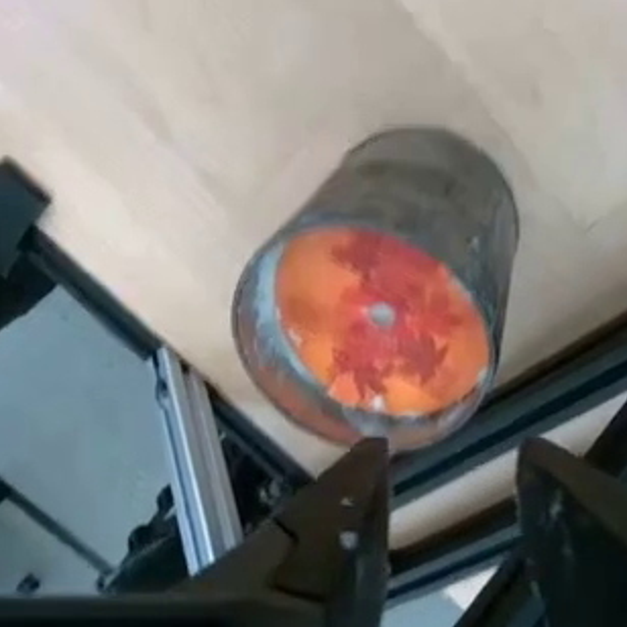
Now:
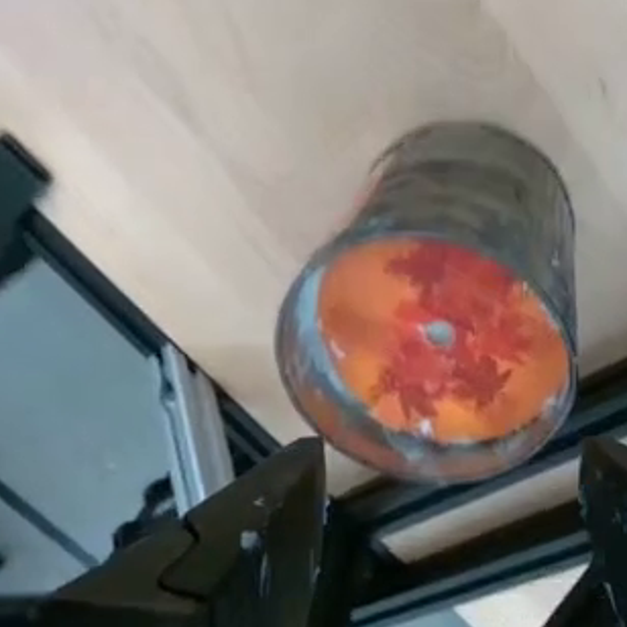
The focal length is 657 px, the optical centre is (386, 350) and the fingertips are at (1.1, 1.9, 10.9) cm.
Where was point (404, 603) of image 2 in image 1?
[395, 589]
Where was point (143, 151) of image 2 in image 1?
[129, 169]
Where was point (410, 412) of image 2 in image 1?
[364, 389]
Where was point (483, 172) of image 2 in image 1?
[417, 171]
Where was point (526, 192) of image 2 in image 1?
[457, 188]
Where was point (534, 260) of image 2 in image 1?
[452, 245]
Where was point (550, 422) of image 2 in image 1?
[481, 389]
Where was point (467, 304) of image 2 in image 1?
[402, 286]
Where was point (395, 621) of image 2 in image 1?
[391, 605]
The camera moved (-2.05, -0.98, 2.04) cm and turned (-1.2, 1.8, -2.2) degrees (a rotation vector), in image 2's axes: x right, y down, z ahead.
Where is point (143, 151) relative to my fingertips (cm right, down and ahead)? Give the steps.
In image 1: (129, 169)
Lens distortion: small
Corrected for the turn = (129, 169) rotated by (1.2, -1.8, 2.2) degrees = (111, 141)
Disparity in x = 111 − 143 = -32 px
Pixels from centre = 111 − 386 = -275 px
Depth = (focal length × move right − pixels from centre × move ahead) ÷ disparity = (657 × (-2.05) − (-275) × 2.04) ÷ (-32) = (-1346.85 − (-561)) ÷ (-32) = -785.85 ÷ (-32) = 24.6 cm
Right of the camera = (x − centre x) × depth ÷ focal length = (143 − 386) × 24.6 ÷ 657 = -9.1 cm
Down from the camera = (y − centre y) × depth ÷ focal length = (151 − 350) × 24.6 ÷ 657 = -7.5 cm
From the fingertips = (right, down, depth) − fingertips = (-9.1, -7.5, 24.6) − (1.1, 1.9, 10.9) = (-10.2, -9.4, 13.7) cm
Between the fingers? no
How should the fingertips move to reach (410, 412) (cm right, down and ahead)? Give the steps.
In image 1: (364, 389)
Lens distortion: small
Corrected for the turn = (364, 389) rotated by (1.2, -1.8, 2.2) degrees = (342, 374)
Disparity in x = 342 − 410 = -68 px
Pixels from centre = 342 − 386 = -44 px
Depth = (focal length × move right − pixels from centre × move ahead) ÷ disparity = (657 × (-2.05) − (-44) × 2.04) ÷ (-68) = (-1346.85 − (-89.76)) ÷ (-68) = -1257.09 ÷ (-68) = 18.5 cm
Right of the camera = (x − centre x) × depth ÷ focal length = (410 − 386) × 18.5 ÷ 657 = 0.7 cm
Down from the camera = (y − centre y) × depth ÷ focal length = (412 − 350) × 18.5 ÷ 657 = 1.7 cm
From the fingertips = (right, down, depth) − fingertips = (0.7, 1.7, 18.5) − (1.1, 1.9, 10.9) = (-0.4, -0.2, 7.6) cm
Between the fingers? no
